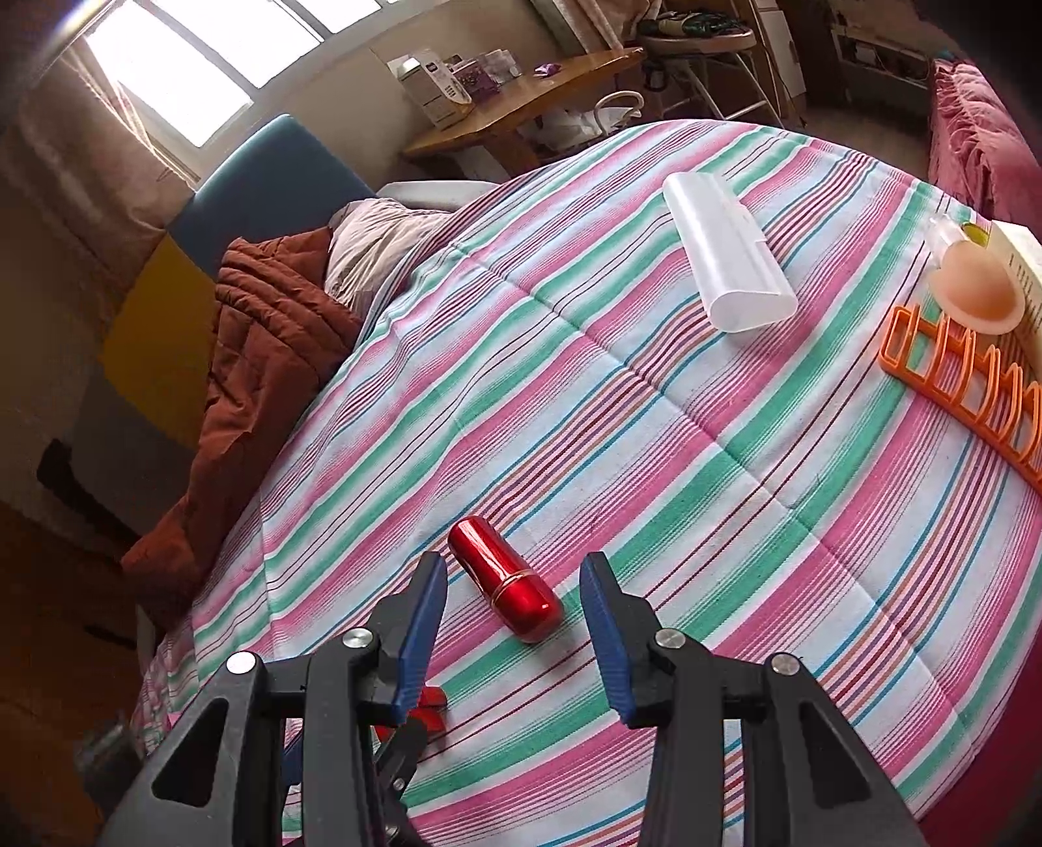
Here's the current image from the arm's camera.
Distance (the red capsule seen at (505, 577), the striped bedspread seen at (652, 424)): 4.1 in
required jaw opening for the red capsule seen at (505, 577): 1.0 in
